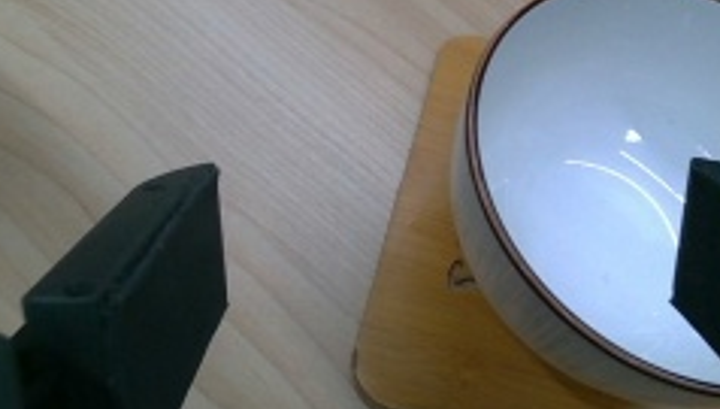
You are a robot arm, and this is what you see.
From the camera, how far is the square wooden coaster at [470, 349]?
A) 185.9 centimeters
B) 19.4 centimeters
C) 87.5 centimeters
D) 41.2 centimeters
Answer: B
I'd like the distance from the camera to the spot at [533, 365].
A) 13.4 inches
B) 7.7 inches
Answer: B
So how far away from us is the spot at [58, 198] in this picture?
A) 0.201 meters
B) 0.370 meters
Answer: A
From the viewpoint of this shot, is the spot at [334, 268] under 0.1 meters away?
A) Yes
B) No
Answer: B
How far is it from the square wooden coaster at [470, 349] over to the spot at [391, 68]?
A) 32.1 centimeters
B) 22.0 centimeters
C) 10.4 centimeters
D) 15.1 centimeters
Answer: C
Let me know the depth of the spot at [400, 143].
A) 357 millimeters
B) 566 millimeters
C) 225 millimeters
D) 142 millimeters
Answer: C
